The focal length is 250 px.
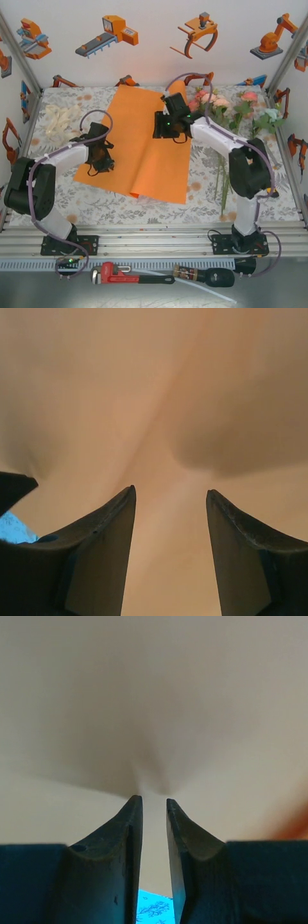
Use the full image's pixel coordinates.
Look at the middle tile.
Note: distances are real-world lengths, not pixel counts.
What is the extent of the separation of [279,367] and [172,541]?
196 mm

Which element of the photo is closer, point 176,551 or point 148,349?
point 148,349

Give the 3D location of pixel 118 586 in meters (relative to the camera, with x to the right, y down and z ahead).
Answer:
(-0.015, 0.053, 0.108)

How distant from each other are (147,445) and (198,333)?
0.113m

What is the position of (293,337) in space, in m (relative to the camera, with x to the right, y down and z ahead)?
(0.106, -0.095, 0.182)

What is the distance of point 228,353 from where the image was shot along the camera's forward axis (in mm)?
205

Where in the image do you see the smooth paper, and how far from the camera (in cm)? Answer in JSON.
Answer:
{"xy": [159, 385], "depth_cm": 23.7}

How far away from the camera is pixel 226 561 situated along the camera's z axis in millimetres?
91

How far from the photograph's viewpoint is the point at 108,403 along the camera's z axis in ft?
0.873

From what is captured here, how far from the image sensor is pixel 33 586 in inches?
1.97

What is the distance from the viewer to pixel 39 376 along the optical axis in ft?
0.976

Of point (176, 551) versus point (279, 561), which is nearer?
point (279, 561)

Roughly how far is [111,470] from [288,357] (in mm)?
202

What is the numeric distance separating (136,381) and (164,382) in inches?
1.12

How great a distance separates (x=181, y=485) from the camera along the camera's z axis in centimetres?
25.2

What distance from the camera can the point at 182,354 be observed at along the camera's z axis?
0.724 feet

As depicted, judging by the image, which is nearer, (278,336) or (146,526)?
(278,336)

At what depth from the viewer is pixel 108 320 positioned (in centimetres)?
24.4
